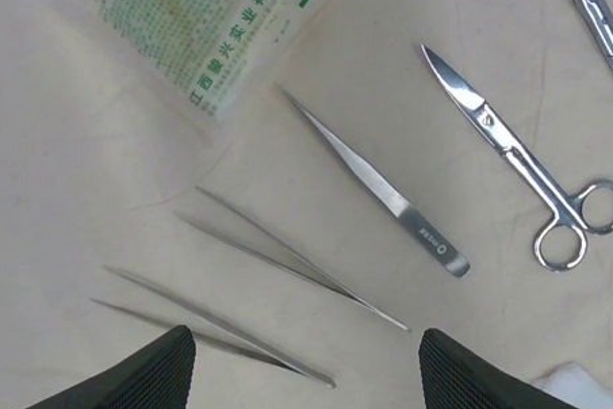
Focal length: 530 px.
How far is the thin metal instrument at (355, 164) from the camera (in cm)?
26.1
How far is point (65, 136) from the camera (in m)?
0.24
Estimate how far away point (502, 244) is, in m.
0.27
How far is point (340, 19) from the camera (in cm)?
23.0
